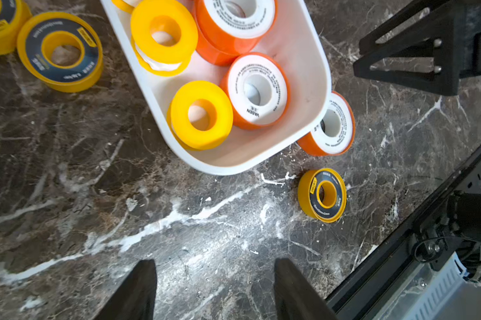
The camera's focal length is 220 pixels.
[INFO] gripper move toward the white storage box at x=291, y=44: 77 mm right, then 73 mm up, then 175 mm forward.
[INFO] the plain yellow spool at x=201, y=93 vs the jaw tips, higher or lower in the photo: Higher.
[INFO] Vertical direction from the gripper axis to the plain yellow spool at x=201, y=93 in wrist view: Up.
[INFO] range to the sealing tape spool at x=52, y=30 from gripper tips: 199 mm.
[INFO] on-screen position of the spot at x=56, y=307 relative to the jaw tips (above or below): Below.
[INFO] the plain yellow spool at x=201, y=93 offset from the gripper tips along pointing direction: 131 mm.
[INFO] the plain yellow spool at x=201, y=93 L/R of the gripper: Left.
